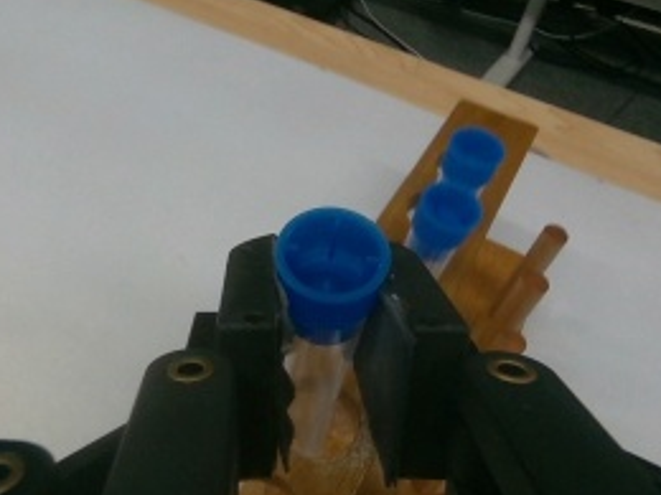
As for the point at x=54, y=178 and the point at x=263, y=257, the farther away is the point at x=54, y=178.
Seen from the camera, of the point at x=479, y=440 and the blue-capped tube at pixel x=331, y=262 the further one is the blue-capped tube at pixel x=331, y=262.
Going straight from the point at x=479, y=440 to the blue-capped tube at pixel x=331, y=262 covers 5 centimetres.
The image puts the point at x=372, y=74 at a depth of 46 centimetres.
In camera coordinates, the point at x=161, y=384 has a depth of 7 centimetres.
From where the picture was taken, the point at x=339, y=455 is about 12 centimetres away.
